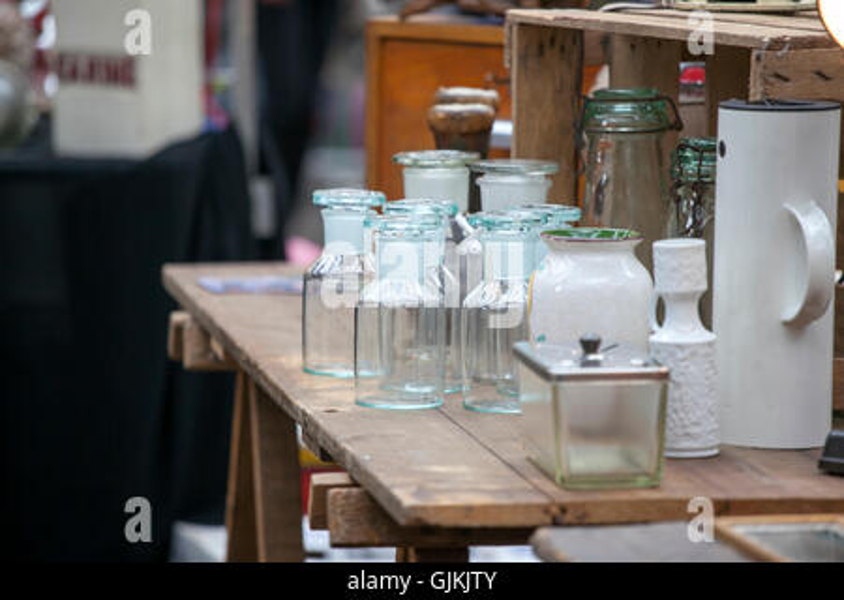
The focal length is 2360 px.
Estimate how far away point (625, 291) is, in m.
1.99
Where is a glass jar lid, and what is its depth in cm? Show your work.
Pixel: (587, 360)
Opposite edges: (514, 353), (666, 368)
Span in the image = sqrt((666 - 514)^2 + (368 - 353)^2) = 153 px
Actual span: about 12.3 cm
Depth = focal length * actual span / span in the image = 2360 * 12.3 / 153 = 189.7 cm
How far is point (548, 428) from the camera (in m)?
1.90
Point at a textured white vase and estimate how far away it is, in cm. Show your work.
Pixel: (685, 349)
Opposite edges: (676, 240), (694, 456)
Span in the image = sqrt((694 - 676)^2 + (456 - 240)^2) = 217 px
Actual span: about 18.3 cm
Depth = focal length * actual span / span in the image = 2360 * 18.3 / 217 = 199.0 cm
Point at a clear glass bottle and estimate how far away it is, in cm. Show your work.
Pixel: (497, 310)
Opposite edges: (486, 411), (511, 212)
Span in the image = sqrt((511 - 486)^2 + (411 - 212)^2) = 201 px
Actual span: about 18.4 cm
Depth = focal length * actual span / span in the image = 2360 * 18.4 / 201 = 216.0 cm
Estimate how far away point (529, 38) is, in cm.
246.5
